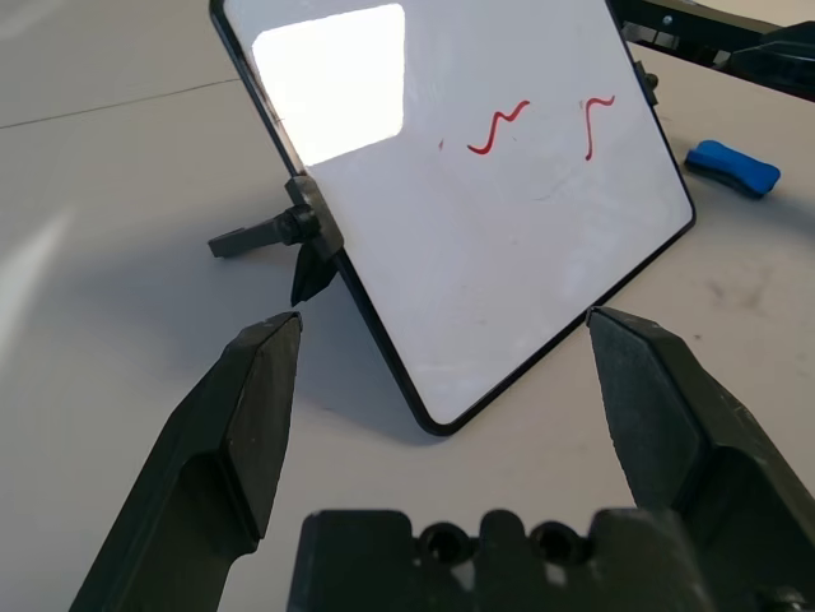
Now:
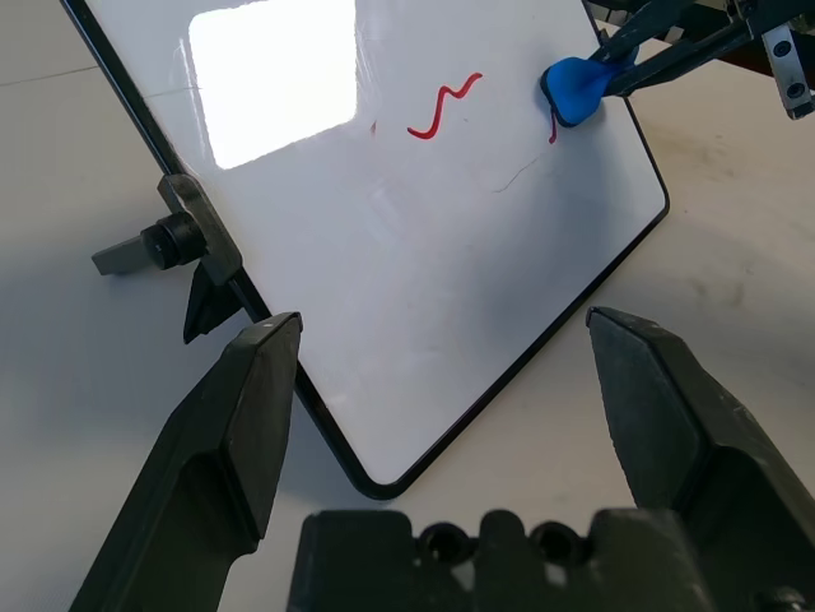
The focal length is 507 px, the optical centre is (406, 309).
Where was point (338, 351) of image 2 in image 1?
[410, 316]
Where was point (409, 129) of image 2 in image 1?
[468, 146]
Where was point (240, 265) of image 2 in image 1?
[341, 246]
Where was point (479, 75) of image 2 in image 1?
[527, 102]
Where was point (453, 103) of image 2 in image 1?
[505, 125]
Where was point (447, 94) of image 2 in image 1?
[500, 118]
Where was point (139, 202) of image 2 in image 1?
[237, 202]
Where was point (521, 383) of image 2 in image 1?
[555, 359]
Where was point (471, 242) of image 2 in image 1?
[517, 240]
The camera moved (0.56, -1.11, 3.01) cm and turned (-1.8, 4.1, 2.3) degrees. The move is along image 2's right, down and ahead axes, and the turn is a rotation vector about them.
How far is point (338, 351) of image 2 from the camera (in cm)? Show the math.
In image 1: (410, 316)
Lens distortion: small
With the camera's turn undone = (410, 316) rotated by (1.8, -4.1, -2.3) degrees = (374, 301)
Disparity in y = 301 - 351 = -50 px
Pixels from centre = 301 - 309 = -8 px
Depth = (focal length · move down - pixels from centre · move ahead) / disparity = (507 · (-1.11) - (-8) · 3.01) / (-50) = (-562.77 - (-24.08)) / (-50) = -538.69 / (-50) = 10.8 cm
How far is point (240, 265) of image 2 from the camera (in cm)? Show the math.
In image 1: (341, 246)
Lens distortion: small
With the camera's turn undone = (341, 246) rotated by (1.8, -4.1, -2.3) degrees = (301, 232)
Disparity in x = 301 - 240 = 61 px
Pixels from centre = 301 - 406 = -105 px
Depth = (focal length · move right - pixels from centre · move ahead) / disparity = (507 · 0.56 - (-105) · 3.01) / 61 = (283.92 - (-316.05)) / 61 = 599.97 / 61 = 9.8 cm
